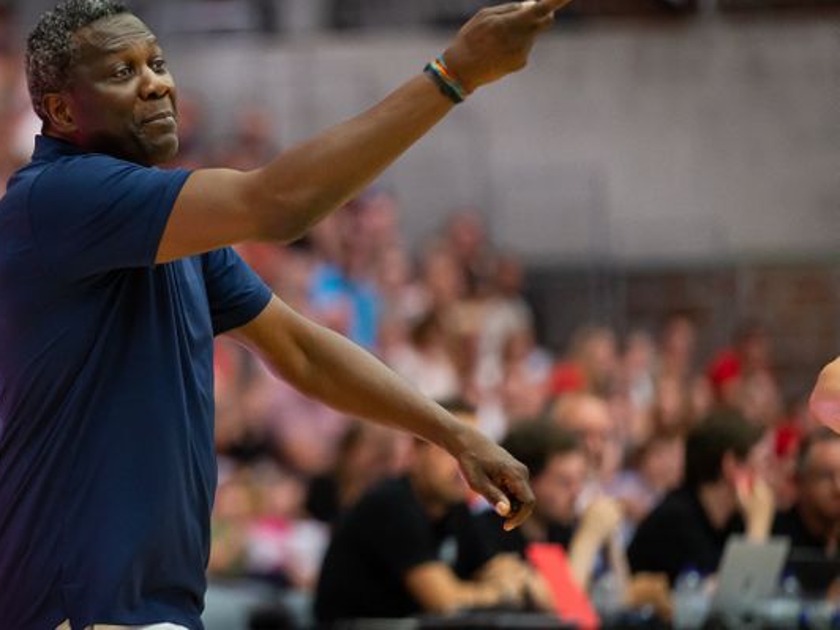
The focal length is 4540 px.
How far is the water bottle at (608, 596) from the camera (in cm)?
1687.5
